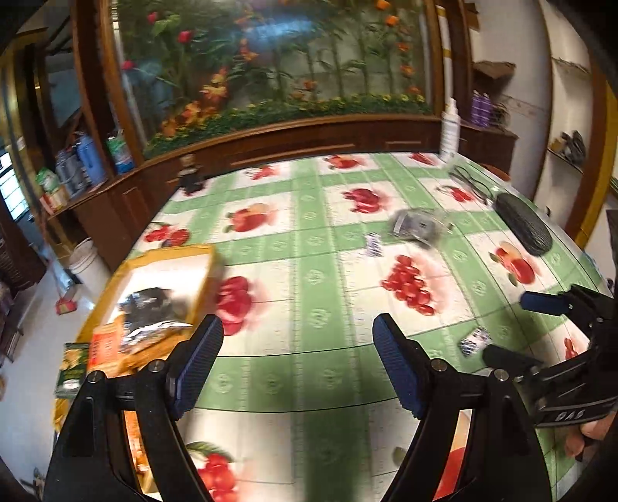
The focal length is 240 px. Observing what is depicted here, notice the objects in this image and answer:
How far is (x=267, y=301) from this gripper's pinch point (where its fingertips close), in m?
0.143

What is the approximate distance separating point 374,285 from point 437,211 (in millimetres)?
144

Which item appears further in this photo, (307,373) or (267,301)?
(267,301)

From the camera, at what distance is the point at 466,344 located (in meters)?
0.172

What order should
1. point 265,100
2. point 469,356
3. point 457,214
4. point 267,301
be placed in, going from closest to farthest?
1. point 469,356
2. point 267,301
3. point 457,214
4. point 265,100

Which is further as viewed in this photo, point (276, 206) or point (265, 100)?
point (265, 100)

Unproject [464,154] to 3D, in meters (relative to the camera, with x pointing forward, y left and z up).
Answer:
(1.088, -1.009, 0.596)

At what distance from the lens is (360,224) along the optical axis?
351 mm

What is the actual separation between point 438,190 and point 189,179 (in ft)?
1.848

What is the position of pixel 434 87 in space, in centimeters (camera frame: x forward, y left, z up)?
(95.1, -79.3, 95.3)

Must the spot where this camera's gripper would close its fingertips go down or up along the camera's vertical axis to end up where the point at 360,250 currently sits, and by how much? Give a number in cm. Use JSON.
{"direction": "up", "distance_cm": 3.9}

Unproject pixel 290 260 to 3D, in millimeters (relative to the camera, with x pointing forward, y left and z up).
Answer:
(315, 9, -9)

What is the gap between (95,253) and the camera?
4.339ft

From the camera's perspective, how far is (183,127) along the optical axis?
106.8cm

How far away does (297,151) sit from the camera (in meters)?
1.174

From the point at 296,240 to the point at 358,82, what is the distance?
1181 millimetres

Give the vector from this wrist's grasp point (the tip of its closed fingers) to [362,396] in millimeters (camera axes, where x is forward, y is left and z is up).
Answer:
(42, -57, -88)

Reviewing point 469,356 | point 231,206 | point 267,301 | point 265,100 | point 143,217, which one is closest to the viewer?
point 469,356

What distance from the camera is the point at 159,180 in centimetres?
119.1

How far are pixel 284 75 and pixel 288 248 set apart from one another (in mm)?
1122

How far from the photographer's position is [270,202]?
1.442 feet

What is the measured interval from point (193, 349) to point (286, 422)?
0.452 ft

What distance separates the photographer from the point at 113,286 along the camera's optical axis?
0.286m

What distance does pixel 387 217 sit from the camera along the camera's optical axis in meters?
0.354

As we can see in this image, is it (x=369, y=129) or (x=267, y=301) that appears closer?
(x=267, y=301)

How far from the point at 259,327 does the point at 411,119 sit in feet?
4.381

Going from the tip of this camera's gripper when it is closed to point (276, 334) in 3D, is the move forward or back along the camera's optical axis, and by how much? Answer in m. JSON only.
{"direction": "forward", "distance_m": 0.103}
